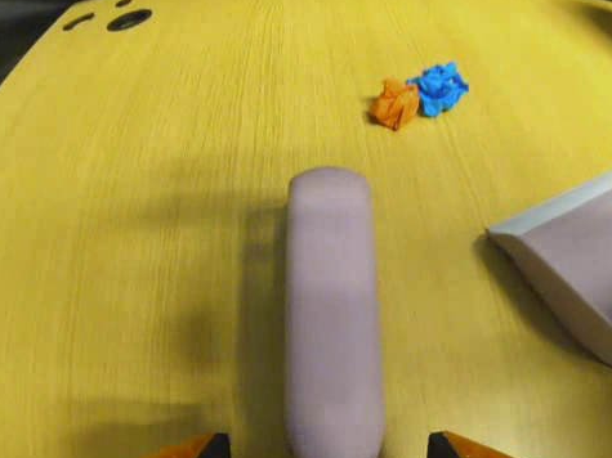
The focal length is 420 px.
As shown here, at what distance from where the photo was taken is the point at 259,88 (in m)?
0.30

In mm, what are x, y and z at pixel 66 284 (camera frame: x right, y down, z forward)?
(-147, 36, 219)

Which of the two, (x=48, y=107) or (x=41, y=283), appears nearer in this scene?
(x=41, y=283)

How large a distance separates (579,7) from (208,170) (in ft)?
1.84

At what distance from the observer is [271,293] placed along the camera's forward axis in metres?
0.21

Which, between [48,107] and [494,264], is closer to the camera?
[494,264]

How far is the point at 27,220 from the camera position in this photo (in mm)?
246

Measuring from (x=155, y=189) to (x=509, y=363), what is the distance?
239mm

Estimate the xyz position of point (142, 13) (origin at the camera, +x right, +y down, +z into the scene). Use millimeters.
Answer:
(-189, -284, 387)

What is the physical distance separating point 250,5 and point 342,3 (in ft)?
0.31

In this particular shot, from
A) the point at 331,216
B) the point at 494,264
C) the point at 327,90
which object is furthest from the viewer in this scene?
the point at 327,90

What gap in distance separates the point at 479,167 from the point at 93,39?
0.42 meters

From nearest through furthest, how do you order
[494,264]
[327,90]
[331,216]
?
[331,216] → [494,264] → [327,90]

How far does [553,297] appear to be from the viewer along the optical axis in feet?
0.63

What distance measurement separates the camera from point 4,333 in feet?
0.66

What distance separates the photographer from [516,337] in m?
0.19

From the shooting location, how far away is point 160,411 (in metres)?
0.18

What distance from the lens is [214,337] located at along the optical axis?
200mm

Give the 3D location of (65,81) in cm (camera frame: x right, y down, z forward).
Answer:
(-23.5, -16.7, 32.9)

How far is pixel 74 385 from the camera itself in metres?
0.19

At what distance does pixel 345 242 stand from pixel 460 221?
0.347 feet

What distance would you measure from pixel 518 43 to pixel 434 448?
405 millimetres

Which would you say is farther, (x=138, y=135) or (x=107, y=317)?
(x=138, y=135)
